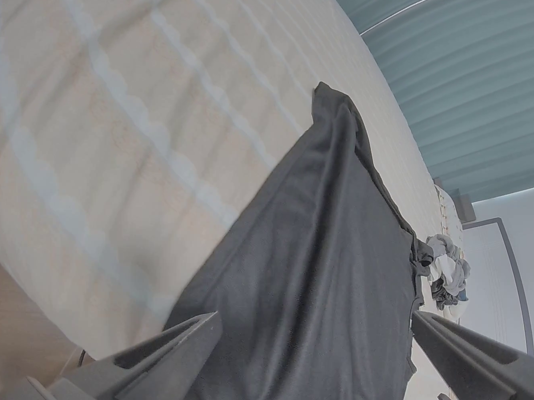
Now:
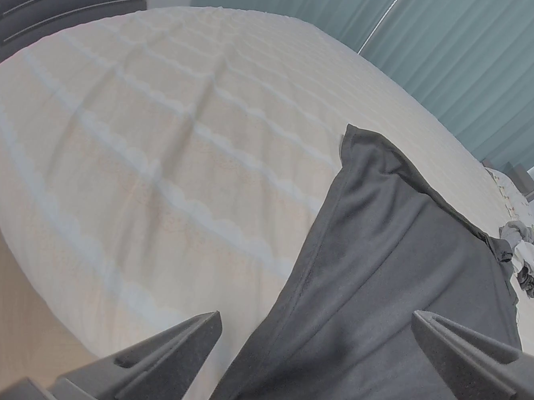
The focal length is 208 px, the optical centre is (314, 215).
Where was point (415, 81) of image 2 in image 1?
[403, 82]
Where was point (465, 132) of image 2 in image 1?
[429, 147]
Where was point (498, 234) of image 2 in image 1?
[425, 240]
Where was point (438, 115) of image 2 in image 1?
[411, 121]
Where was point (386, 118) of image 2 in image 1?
[356, 93]
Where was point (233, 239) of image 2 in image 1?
[136, 119]
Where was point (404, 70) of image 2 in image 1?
[397, 68]
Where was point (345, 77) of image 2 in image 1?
[333, 42]
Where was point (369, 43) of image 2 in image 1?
[374, 30]
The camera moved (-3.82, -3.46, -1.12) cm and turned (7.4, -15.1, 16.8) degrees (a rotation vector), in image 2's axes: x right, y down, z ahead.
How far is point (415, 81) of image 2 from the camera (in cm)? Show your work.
Same point in image 1: (403, 82)
Lens distortion: too large to triangulate
Depth ≈ 125.5 cm
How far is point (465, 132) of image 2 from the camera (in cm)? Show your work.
Same point in image 1: (429, 147)
Lens distortion: too large to triangulate
Depth ≈ 135.0 cm
